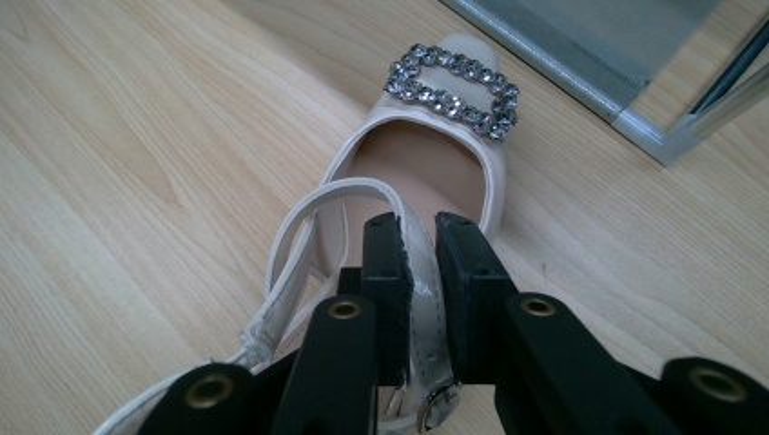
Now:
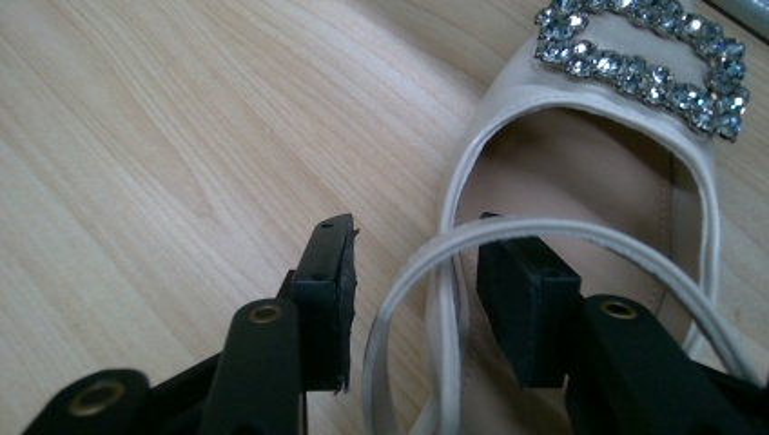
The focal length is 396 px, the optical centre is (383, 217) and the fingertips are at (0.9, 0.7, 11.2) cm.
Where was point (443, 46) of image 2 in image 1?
[350, 86]
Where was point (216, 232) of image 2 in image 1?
[179, 214]
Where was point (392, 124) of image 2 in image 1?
[312, 138]
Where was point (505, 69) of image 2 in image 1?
[379, 99]
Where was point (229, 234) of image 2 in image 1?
[189, 216]
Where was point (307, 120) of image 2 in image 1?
[251, 135]
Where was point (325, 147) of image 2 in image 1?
[263, 154]
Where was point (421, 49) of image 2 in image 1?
[335, 89]
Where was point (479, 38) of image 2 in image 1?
[376, 82]
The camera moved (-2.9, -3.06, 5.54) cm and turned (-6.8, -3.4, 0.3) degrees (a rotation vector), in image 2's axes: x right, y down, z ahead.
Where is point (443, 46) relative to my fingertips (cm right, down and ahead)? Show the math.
Match in image 1: (350, 86)
Lens distortion: small
With the camera's turn undone = (350, 86) rotated by (6.8, 3.4, -0.3) degrees = (372, 32)
Shift in x = 372 - 443 = -71 px
Pixels from centre = 372 - 383 = -11 px
Depth = (focal length * move right - pixels from centre * move ahead) / shift = (396 * (-2.9) - (-11) * 5.54) / (-71) = (-1148.4 - (-60.94)) / (-71) = -1087.46 / (-71) = 15.3 cm
Right of the camera = (x - centre x) * depth / focal length = (443 - 383) * 15.3 / 396 = 2.3 cm
Down from the camera = (y - centre y) * depth / focal length = (46 - 217) * 15.3 / 396 = -6.6 cm
From the fingertips = (right, down, depth) - fingertips = (2.3, -6.6, 15.3) - (0.9, 0.7, 11.2) = (1.4, -7.3, 4.1) cm
Between the fingers? no
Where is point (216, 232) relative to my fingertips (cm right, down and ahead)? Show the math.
Match in image 1: (179, 214)
Lens distortion: small
With the camera's turn undone = (179, 214) rotated by (6.8, 3.4, -0.3) degrees = (206, 168)
Shift in y = 168 - 232 = -64 px
Pixels from centre = 168 - 217 = -49 px
Depth = (focal length * move down - pixels from centre * move ahead) / shift = (396 * (-3.06) - (-49) * 5.54) / (-64) = (-1211.76 - (-271.46)) / (-64) = -940.3 / (-64) = 14.7 cm
Right of the camera = (x - centre x) * depth / focal length = (216 - 383) * 14.7 / 396 = -6.2 cm
Down from the camera = (y - centre y) * depth / focal length = (232 - 217) * 14.7 / 396 = 0.6 cm
From the fingertips = (right, down, depth) - fingertips = (-6.2, 0.6, 14.7) - (0.9, 0.7, 11.2) = (-7.1, -0.1, 3.5) cm
Between the fingers? no
